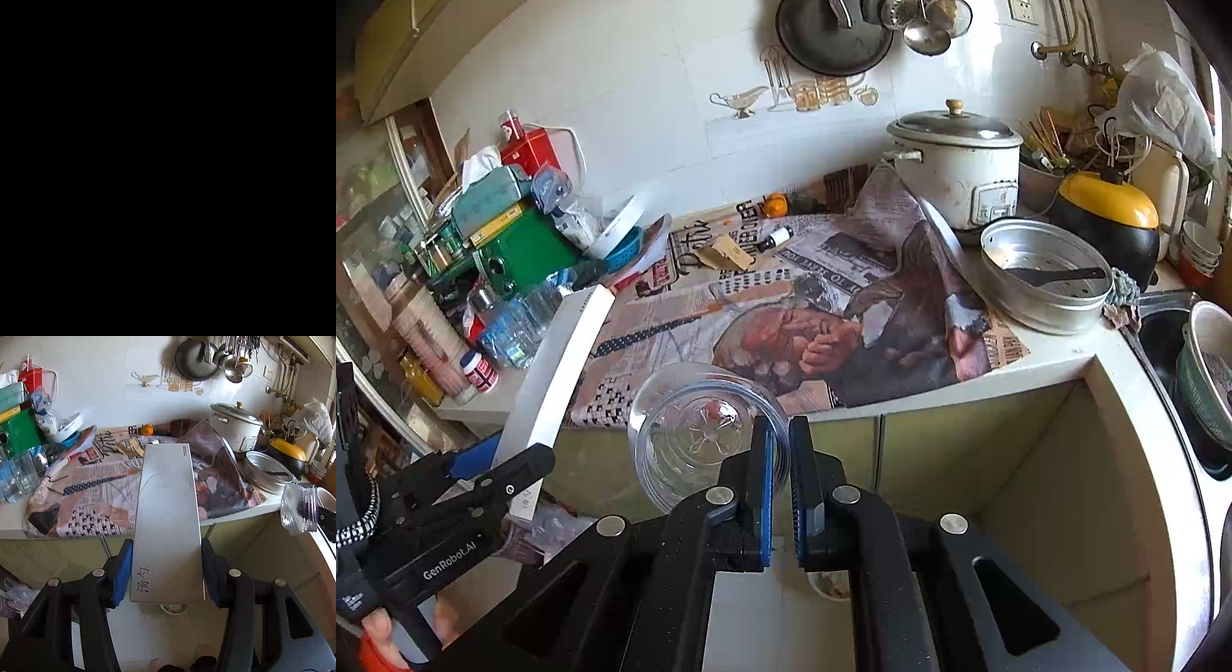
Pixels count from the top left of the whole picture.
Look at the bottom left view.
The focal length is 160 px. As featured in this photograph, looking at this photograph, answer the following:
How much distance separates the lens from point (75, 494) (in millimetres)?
387

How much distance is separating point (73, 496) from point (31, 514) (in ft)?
0.447

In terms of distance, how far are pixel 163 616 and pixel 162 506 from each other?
0.949m

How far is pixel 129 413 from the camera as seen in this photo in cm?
65.6

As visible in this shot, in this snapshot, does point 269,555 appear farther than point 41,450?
Yes

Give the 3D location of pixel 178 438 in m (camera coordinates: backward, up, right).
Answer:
(-0.709, 0.310, 0.050)

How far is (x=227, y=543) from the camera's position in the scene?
0.625 metres

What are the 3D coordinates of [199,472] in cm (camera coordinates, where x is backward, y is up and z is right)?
(-52.7, 10.8, 10.9)

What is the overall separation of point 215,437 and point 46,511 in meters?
0.641

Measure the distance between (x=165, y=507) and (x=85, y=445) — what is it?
591 millimetres

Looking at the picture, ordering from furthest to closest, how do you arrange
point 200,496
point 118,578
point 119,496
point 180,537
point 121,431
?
point 121,431, point 200,496, point 119,496, point 180,537, point 118,578

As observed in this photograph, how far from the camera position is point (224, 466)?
0.539 m

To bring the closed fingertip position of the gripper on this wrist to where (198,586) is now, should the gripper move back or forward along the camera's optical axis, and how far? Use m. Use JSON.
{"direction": "back", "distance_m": 0.037}

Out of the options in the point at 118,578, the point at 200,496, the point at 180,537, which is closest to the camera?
the point at 118,578

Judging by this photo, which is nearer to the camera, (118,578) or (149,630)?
(118,578)

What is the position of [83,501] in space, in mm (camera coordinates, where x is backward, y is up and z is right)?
(-373, 7, -220)

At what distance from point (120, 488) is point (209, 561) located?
377 millimetres

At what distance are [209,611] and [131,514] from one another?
883 mm

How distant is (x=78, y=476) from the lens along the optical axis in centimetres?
44.1

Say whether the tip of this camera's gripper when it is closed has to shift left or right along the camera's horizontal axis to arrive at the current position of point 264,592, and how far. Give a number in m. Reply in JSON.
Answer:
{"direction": "right", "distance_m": 0.050}

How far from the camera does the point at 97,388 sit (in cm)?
51.9

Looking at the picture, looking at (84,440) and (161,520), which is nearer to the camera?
(161,520)

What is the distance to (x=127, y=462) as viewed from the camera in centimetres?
51.9

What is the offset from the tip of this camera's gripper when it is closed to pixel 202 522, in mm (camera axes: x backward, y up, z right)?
(-283, -17, 91)

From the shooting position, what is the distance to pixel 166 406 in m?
0.672

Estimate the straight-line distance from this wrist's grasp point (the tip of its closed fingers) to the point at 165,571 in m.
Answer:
0.034

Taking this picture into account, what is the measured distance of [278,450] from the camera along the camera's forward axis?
0.579m
